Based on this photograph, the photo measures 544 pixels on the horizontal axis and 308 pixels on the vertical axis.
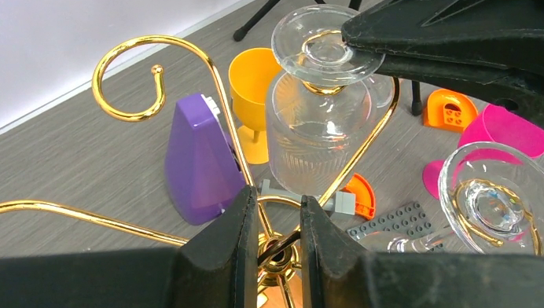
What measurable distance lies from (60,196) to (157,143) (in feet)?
0.48

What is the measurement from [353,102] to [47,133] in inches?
19.96

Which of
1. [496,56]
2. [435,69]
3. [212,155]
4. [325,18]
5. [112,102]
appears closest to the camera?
[496,56]

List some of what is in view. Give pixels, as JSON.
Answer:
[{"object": "gold wire rack", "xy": [122, 115]}]

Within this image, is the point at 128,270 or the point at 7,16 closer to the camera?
the point at 128,270

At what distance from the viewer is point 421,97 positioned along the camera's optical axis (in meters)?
0.61

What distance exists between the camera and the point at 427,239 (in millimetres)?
467

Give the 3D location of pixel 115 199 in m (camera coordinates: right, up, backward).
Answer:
(-0.217, -0.063, -0.482)

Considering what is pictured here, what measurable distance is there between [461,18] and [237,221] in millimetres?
127

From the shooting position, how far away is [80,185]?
486 mm

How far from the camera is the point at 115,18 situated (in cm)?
53.9

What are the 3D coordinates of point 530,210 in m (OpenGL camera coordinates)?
(0.130, -0.029, -0.163)

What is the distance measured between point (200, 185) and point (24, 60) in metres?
0.33

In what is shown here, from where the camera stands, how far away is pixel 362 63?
0.523ft

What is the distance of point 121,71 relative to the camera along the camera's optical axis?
0.59 m

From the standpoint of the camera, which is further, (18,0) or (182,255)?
(18,0)

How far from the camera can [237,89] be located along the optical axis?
1.375 feet

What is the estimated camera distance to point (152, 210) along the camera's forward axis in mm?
478
